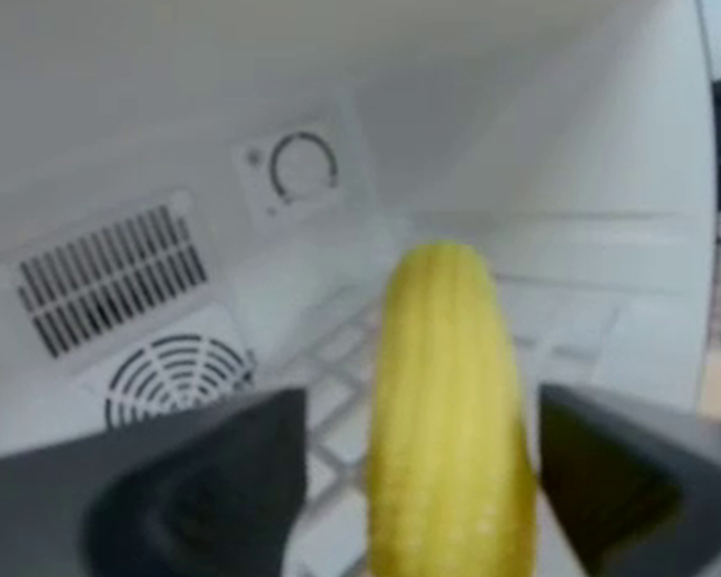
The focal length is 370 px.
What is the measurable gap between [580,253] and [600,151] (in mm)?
55

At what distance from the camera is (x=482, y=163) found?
183 millimetres

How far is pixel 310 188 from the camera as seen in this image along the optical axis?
0.721 feet

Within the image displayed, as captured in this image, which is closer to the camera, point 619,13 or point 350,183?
point 619,13

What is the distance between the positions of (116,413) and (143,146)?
4.96 inches

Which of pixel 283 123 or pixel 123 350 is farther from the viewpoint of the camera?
pixel 283 123

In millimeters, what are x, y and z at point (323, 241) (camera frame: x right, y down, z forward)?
(-23, -29, 231)

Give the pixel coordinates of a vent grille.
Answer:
(106, 278)

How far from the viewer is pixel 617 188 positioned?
138 millimetres

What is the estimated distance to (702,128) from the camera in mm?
101

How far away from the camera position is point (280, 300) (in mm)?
221

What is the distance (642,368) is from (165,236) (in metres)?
0.26

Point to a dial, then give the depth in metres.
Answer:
(295, 166), 0.212 metres

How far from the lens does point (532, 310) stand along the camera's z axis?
0.18 meters

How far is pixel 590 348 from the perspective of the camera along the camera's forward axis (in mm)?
194

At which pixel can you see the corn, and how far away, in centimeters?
(452, 455), 7.2 centimeters

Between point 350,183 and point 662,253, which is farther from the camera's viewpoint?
point 350,183

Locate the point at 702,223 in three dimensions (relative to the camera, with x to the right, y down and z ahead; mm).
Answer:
(143, -21, 119)

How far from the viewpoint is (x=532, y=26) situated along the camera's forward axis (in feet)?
0.38

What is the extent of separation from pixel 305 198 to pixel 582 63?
164 millimetres
